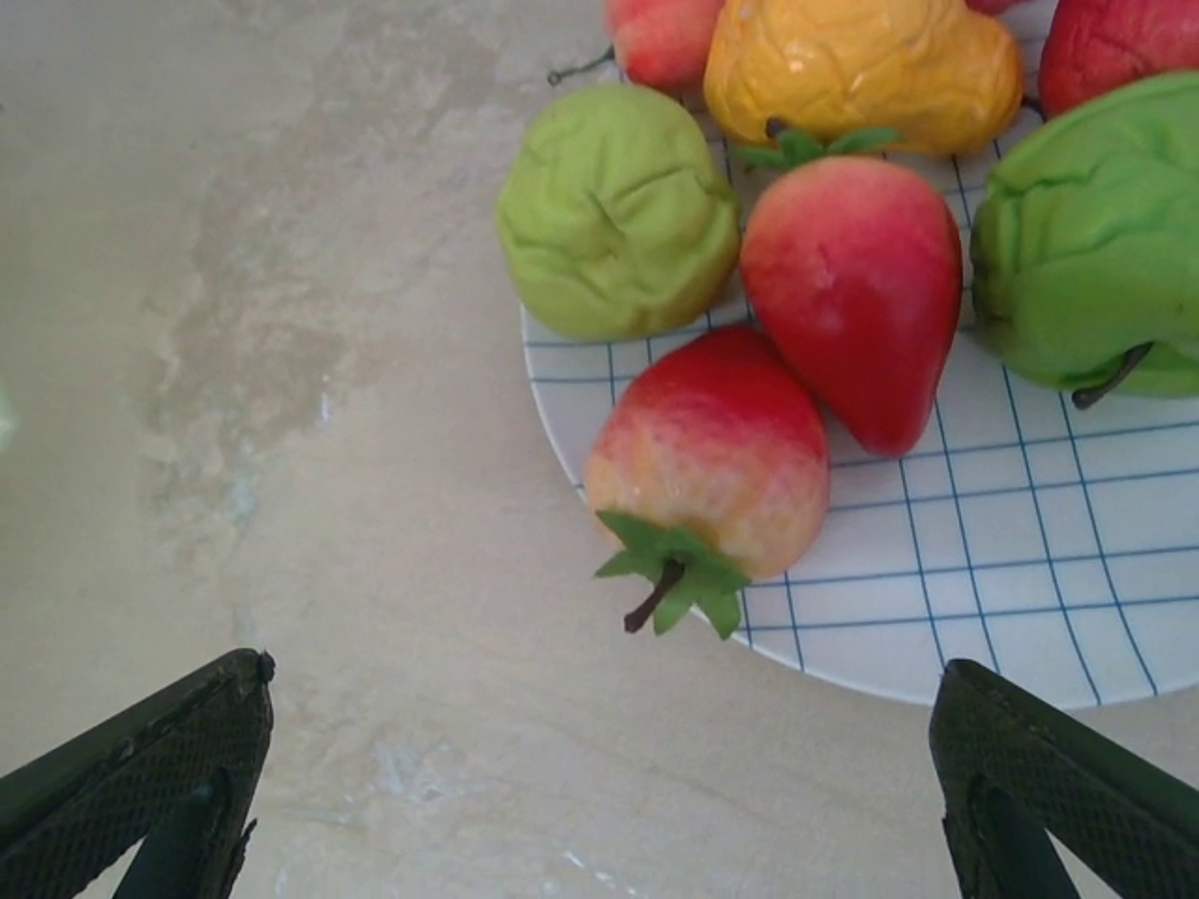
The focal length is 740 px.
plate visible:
Yes.
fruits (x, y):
[853, 291]
